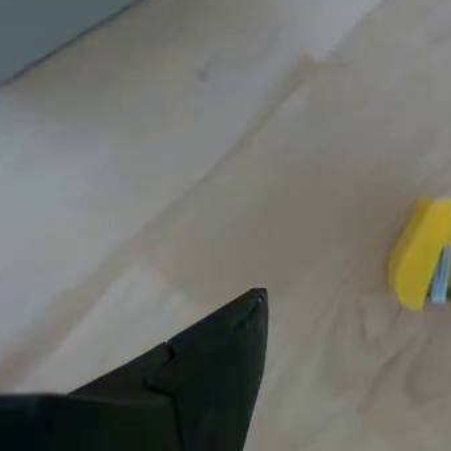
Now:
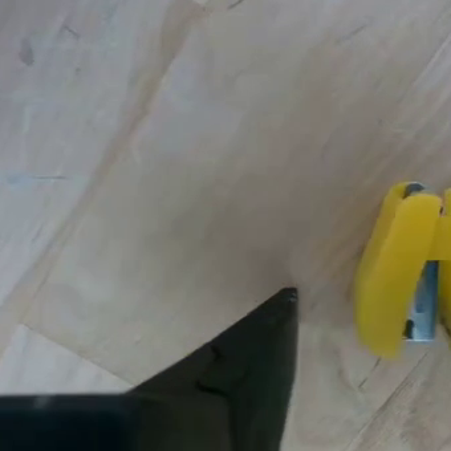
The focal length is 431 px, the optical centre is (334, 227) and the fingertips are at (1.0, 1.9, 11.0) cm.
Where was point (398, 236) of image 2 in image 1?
[425, 223]
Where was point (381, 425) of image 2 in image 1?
[388, 375]
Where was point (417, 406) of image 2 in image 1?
[418, 361]
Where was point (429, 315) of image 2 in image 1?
[444, 281]
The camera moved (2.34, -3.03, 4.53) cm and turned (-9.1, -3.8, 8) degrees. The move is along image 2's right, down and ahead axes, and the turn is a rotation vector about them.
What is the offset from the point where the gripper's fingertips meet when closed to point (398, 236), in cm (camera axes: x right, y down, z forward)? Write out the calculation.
In image 1: (425, 223)
Lens distortion: small
Corrected for the turn = (425, 223) rotated by (9.1, 3.8, -8) degrees = (451, 138)
Shift in y = 138 - 236 = -98 px
Pixels from centre = 138 - 227 = -89 px
Depth = (focal length * move down - pixels from centre * move ahead) / shift = (431 * (-3.03) - (-89) * 4.53) / (-98) = (-1305.93 - (-403.17)) / (-98) = -902.76 / (-98) = 9.2 cm
Right of the camera = (x - centre x) * depth / focal length = (398 - 334) * 9.2 / 431 = 1.4 cm
Down from the camera = (y - centre y) * depth / focal length = (236 - 227) * 9.2 / 431 = 0.2 cm
From the fingertips = (right, down, depth) - fingertips = (1.4, 0.2, 9.2) - (1.0, 1.9, 11.0) = (0.4, -1.7, -1.8) cm
Would closing now pinch that exact spot? no
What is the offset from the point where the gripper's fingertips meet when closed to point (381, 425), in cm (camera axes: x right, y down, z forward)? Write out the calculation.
In image 1: (388, 375)
Lens distortion: small
Corrected for the turn = (388, 375) rotated by (9.1, 3.8, -8) degrees = (430, 293)
Shift in y = 293 - 425 = -132 px
Pixels from centre = 293 - 227 = 66 px
Depth = (focal length * move down - pixels from centre * move ahead) / shift = (431 * (-3.03) - 66 * 4.53) / (-132) = (-1305.93 - 298.98) / (-132) = -1604.91 / (-132) = 12.2 cm
Right of the camera = (x - centre x) * depth / focal length = (381 - 334) * 12.2 / 431 = 1.3 cm
Down from the camera = (y - centre y) * depth / focal length = (425 - 227) * 12.2 / 431 = 5.6 cm
From the fingertips = (right, down, depth) - fingertips = (1.3, 5.6, 12.2) - (1.0, 1.9, 11.0) = (0.3, 3.7, 1.2) cm
Would closing now pinch that exact spot? no
